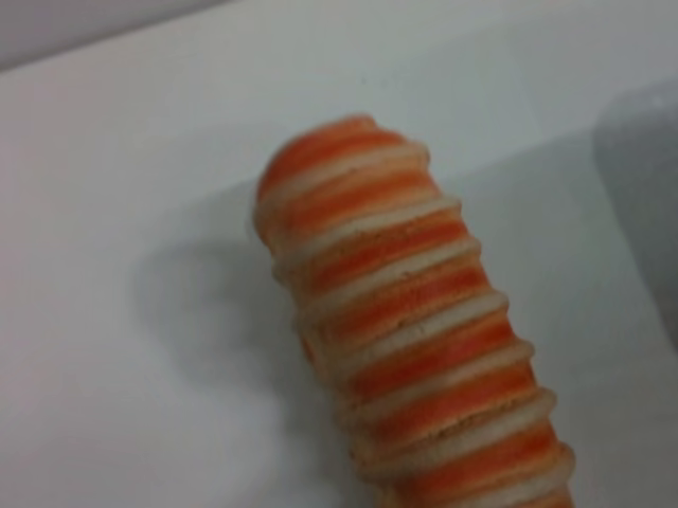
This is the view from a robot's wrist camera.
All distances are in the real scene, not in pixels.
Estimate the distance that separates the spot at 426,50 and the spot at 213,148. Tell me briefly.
10.0cm

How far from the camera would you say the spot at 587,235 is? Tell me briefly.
24.2cm.

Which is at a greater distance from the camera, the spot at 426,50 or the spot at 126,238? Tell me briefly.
The spot at 426,50 is the farther one.

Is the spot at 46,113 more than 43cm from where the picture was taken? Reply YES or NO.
NO

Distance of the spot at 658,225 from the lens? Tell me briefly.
Its depth is about 24.4cm.

